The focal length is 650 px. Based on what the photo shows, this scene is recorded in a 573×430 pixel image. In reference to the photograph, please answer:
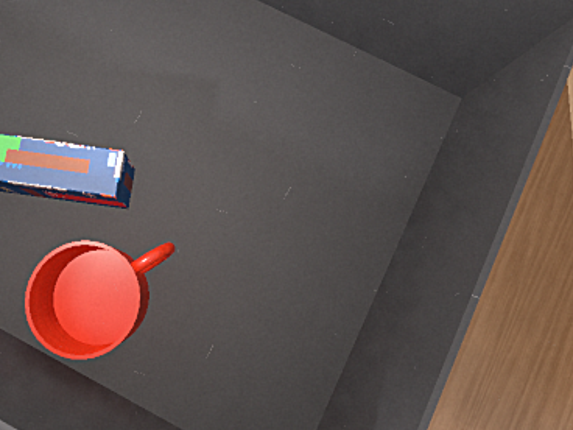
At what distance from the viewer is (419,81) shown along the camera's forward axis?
25.55 inches

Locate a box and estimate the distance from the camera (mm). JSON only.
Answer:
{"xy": [24, 165], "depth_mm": 505}

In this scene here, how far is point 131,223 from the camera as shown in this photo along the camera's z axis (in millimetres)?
600

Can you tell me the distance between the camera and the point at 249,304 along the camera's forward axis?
0.607 metres

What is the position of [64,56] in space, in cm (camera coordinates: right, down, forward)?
(-21.7, -15.4, 60.8)

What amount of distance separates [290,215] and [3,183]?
10.14 inches

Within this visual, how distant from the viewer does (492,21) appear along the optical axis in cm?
49.9

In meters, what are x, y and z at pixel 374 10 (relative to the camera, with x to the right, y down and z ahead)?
(0.077, -0.178, 0.558)

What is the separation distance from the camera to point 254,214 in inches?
24.23

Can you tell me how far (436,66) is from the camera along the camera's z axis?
610mm

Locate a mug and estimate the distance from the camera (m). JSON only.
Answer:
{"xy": [89, 296], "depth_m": 0.586}

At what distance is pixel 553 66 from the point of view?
17.69 inches

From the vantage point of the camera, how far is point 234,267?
608 mm
